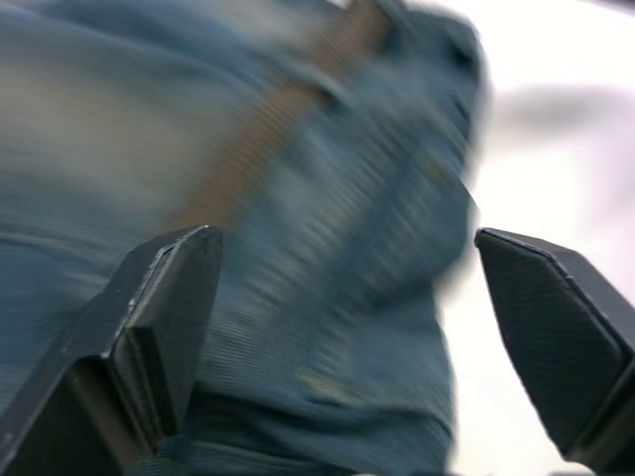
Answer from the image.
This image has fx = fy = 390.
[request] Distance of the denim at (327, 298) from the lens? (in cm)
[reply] ~14.7cm
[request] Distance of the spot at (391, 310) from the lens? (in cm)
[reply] ~15.2cm
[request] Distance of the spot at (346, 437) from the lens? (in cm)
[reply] ~11.6cm
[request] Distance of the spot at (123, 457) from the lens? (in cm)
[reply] ~6.3cm
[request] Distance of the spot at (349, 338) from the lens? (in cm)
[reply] ~14.1cm
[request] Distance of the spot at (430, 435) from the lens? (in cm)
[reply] ~12.1cm
